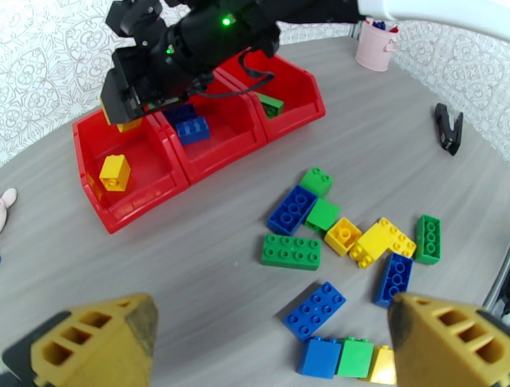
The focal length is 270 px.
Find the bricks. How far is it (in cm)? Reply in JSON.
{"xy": [292, 251], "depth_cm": 28.5}
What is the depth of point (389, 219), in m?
0.34
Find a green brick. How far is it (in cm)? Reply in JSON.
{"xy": [271, 104], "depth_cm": 40.9}
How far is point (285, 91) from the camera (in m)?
0.45
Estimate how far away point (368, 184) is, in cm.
36.9
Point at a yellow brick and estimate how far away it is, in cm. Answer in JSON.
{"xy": [115, 172], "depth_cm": 31.5}
